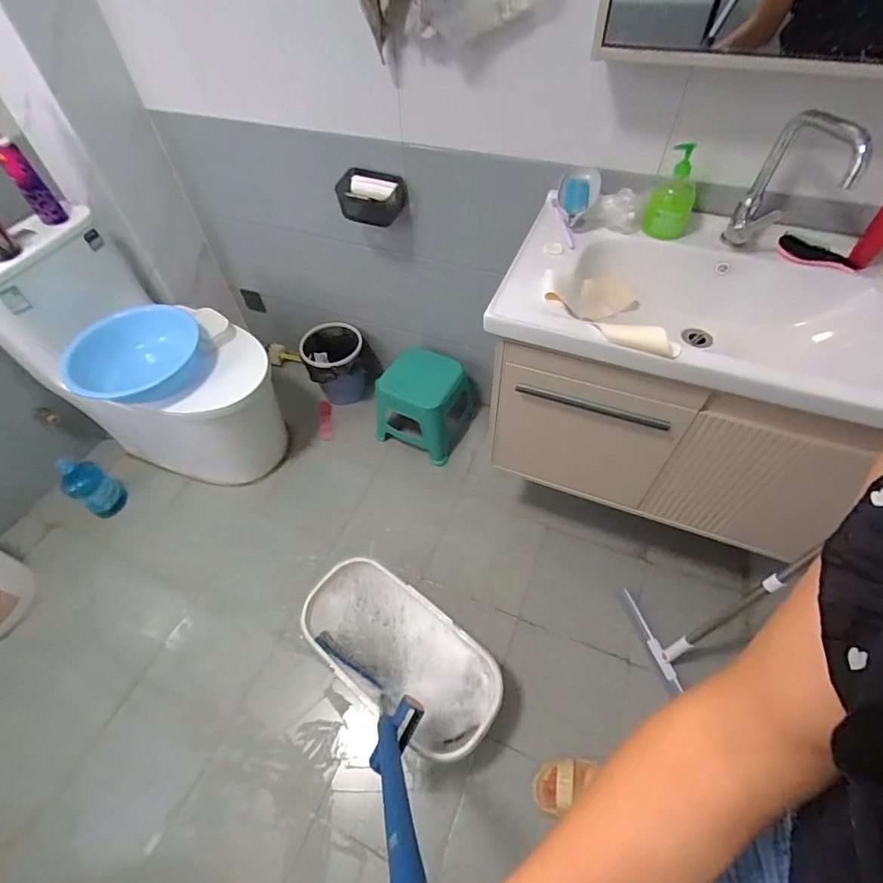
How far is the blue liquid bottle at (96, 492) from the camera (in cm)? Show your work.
Opposite edges: (57, 461), (123, 508)
Actual size ~ 23.9 cm
Size in pixels = sqrt((123 - 57)**2 + (508 - 461)**2) = 81 px
Focal length ~ 460 px
Depth = focal length * actual size / size in pixels = 460 * 23.9 / 81 = 135.7 cm
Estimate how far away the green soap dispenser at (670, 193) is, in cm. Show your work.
Opposite edges: (683, 143), (662, 240)
Actual size ~ 19.1 cm
Size in pixels = sqrt((683 - 662)**2 + (240 - 143)**2) = 99 px
Depth = focal length * actual size / size in pixels = 460 * 19.1 / 99 = 88.7 cm
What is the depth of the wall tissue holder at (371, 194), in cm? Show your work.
Opposite edges: (335, 195), (407, 195)
Actual size ~ 18.1 cm
Size in pixels = 407 - 335 = 72 px
Depth = focal length * actual size / size in pixels = 460 * 18.1 / 72 = 115.6 cm
